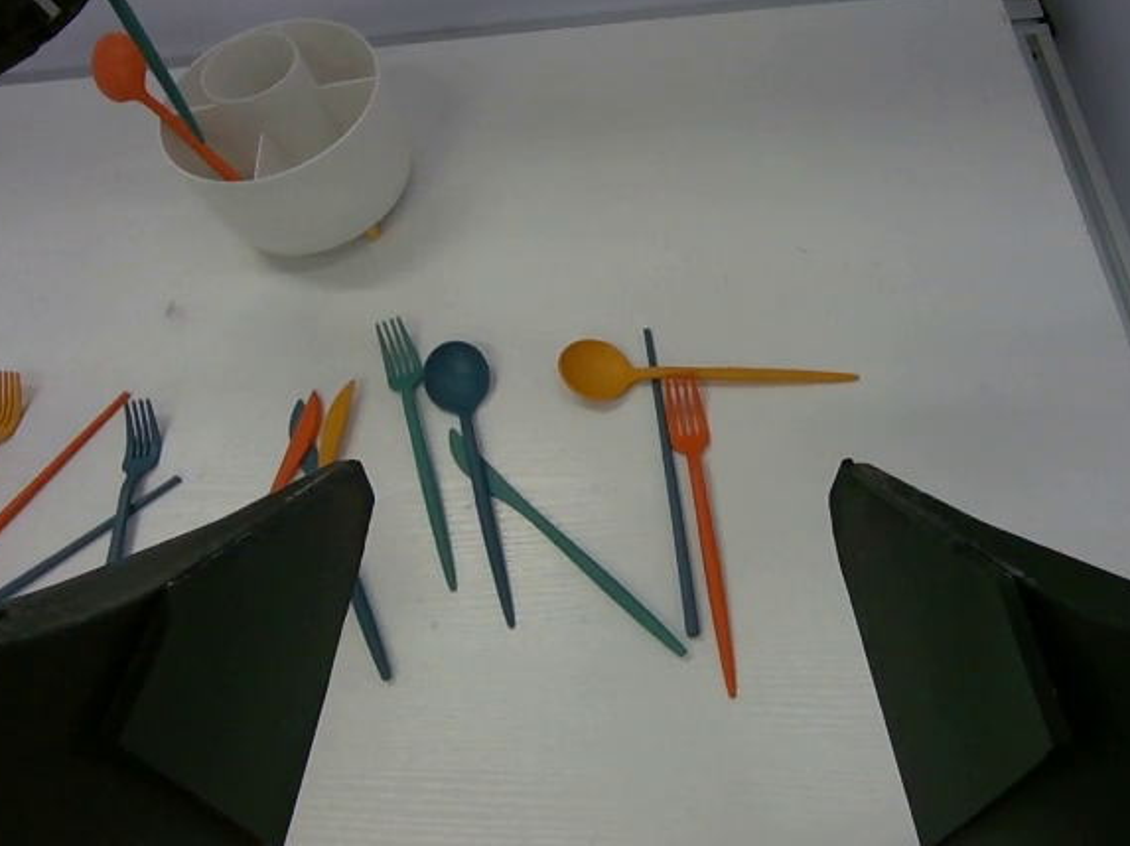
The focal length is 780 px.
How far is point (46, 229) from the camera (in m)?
0.600
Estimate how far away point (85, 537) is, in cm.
46.6
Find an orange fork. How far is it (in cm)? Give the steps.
Pixel: (687, 413)
Edge pixels: (681, 379), (726, 689)
Span in pixels = sqrt((726 - 681)**2 + (689 - 379)**2) = 313 px
Physical span ~ 17.2 cm
Depth = focal length * physical span / span in pixels = 780 * 17.2 / 313 = 42.9 cm
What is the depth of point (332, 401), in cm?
49.3
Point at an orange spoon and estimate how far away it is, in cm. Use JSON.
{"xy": [117, 58], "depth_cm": 48.3}
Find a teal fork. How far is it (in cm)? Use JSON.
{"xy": [401, 357], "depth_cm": 49.9}
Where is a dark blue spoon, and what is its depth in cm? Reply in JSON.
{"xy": [454, 373], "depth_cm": 47.4}
